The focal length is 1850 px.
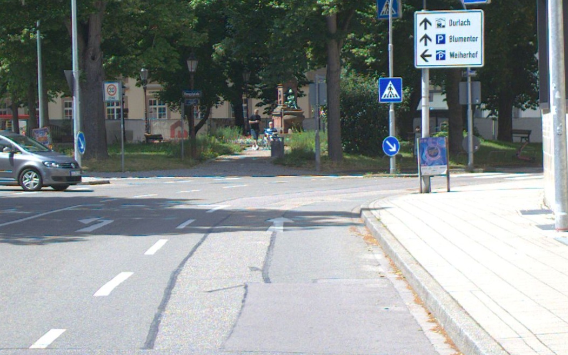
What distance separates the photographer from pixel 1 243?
24919 mm

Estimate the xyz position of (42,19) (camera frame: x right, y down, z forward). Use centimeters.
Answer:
(-836, -546, 6415)

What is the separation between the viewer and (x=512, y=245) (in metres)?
21.3

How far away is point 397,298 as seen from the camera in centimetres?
1706

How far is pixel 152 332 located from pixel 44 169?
34.0m

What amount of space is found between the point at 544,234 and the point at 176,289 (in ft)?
22.3

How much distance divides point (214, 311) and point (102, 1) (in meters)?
46.3

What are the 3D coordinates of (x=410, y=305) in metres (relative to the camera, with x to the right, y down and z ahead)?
(1.12, 1.12, 16.45)

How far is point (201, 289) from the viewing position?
17.9m

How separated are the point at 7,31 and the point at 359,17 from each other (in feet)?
51.0

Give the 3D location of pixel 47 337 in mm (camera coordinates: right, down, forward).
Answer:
(-1774, 1197, 13863)

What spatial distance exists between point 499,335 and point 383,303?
12.9 ft

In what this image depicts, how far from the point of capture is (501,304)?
14.8 metres

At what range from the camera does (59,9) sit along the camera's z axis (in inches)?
2496

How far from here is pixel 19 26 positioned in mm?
72408

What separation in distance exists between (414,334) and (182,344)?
1858mm

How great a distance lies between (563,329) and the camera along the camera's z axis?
42.1ft

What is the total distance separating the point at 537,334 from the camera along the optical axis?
1264cm
